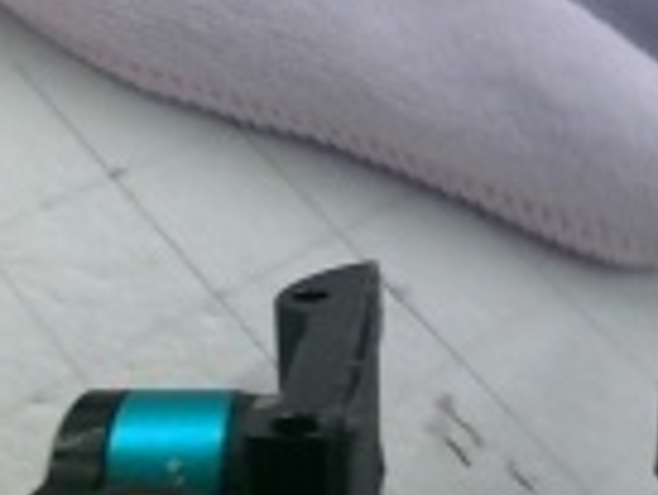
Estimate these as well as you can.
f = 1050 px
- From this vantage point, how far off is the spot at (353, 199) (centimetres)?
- It's about 14.8 cm away.
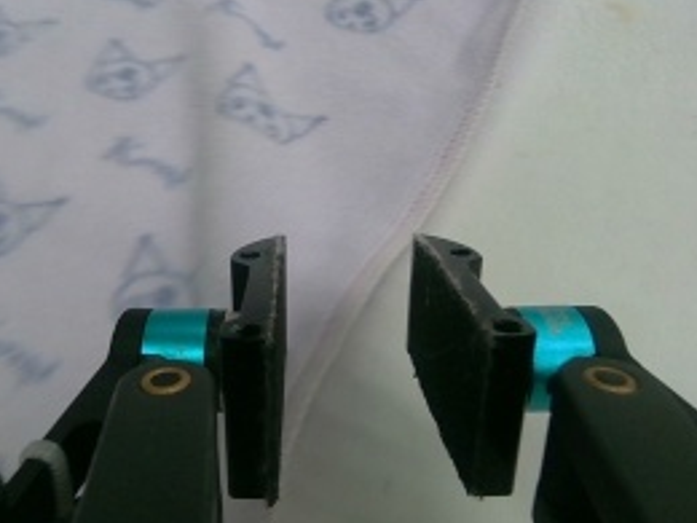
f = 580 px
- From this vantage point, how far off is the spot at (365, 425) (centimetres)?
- It's about 12.3 cm away.
